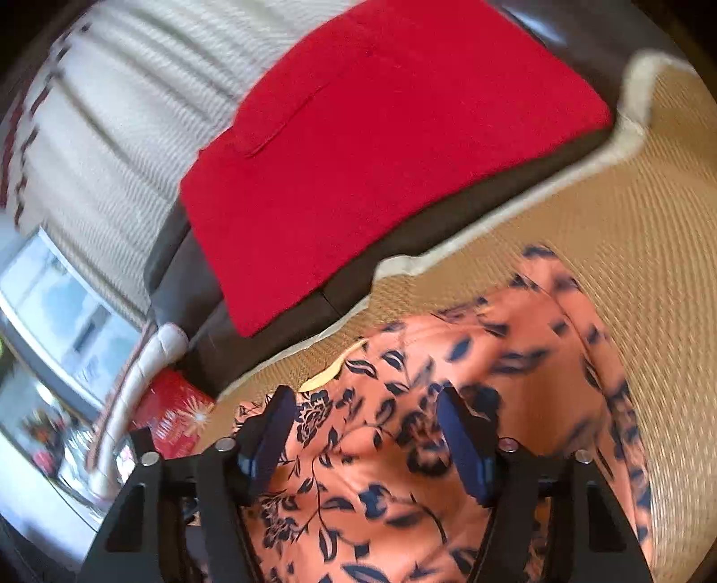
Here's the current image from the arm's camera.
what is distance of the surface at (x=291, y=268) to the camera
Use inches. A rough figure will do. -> 20 inches.
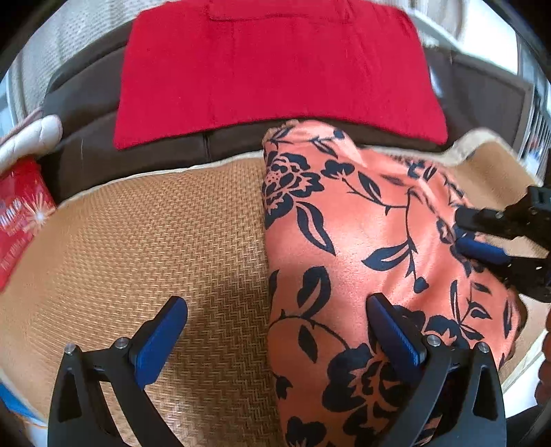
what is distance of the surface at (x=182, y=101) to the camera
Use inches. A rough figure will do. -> 14 inches.
